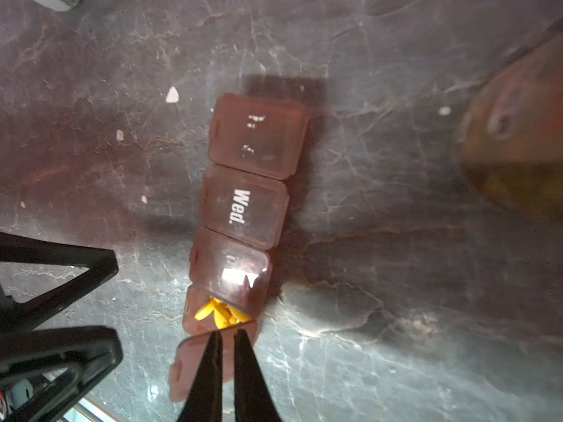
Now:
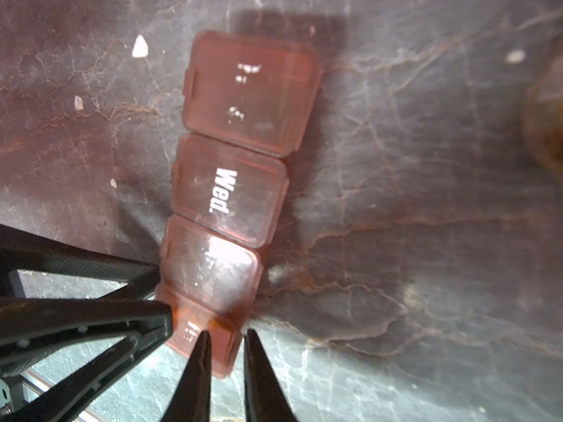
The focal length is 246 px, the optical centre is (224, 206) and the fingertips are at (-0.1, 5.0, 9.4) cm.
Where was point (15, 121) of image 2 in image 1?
[64, 148]
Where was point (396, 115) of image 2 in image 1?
[365, 149]
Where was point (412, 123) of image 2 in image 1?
[376, 155]
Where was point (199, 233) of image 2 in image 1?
[221, 240]
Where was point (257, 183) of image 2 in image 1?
[265, 199]
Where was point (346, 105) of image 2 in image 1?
[328, 141]
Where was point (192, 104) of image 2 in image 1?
[216, 143]
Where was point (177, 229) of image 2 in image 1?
[204, 238]
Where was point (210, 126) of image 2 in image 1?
[229, 158]
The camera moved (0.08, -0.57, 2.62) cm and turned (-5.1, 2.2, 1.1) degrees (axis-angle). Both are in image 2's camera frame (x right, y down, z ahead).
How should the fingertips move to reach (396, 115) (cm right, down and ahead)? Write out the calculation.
Match in image 1: (365, 149)
Lens distortion: small
With the camera's turn undone = (365, 149) rotated by (5.1, -2.2, -1.1) degrees = (355, 124)
Disparity in x = 355 − 396 = -41 px
Pixels from centre = 355 − 224 = 131 px
Depth = (focal length × move right − pixels from centre × move ahead) ÷ disparity = (246 × 0.08 − 131 × 2.62) ÷ (-41) = (19.68 − 343.22) ÷ (-41) = -323.54 ÷ (-41) = 7.9 cm
Right of the camera = (x − centre x) × depth ÷ focal length = (396 − 224) × 7.9 ÷ 246 = 5.5 cm
Down from the camera = (y − centre y) × depth ÷ focal length = (115 − 206) × 7.9 ÷ 246 = -2.9 cm
From the fingertips = (right, down, depth) − fingertips = (5.5, -2.9, 7.9) − (-0.1, 5.0, 9.4) = (5.6, -7.9, -1.5) cm
Is that point where the fingertips would close? no
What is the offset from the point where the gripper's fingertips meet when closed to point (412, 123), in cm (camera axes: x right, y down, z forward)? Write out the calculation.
Match in image 1: (376, 155)
Lens distortion: small
With the camera's turn undone = (376, 155) rotated by (5.1, -2.2, -1.1) degrees = (365, 130)
Disparity in x = 365 − 412 = -47 px
Pixels from centre = 365 − 224 = 141 px
Depth = (focal length × move right − pixels from centre × move ahead) ÷ disparity = (246 × 0.08 − 141 × 2.62) ÷ (-47) = (19.68 − 369.42) ÷ (-47) = -349.74 ÷ (-47) = 7.4 cm
Right of the camera = (x − centre x) × depth ÷ focal length = (412 − 224) × 7.4 ÷ 246 = 5.7 cm
Down from the camera = (y − centre y) × depth ÷ focal length = (123 − 206) × 7.4 ÷ 246 = -2.5 cm
From the fingertips = (right, down, depth) − fingertips = (5.7, -2.5, 7.4) − (-0.1, 5.0, 9.4) = (5.8, -7.5, -2.0) cm
Is that point where the fingertips would close? no
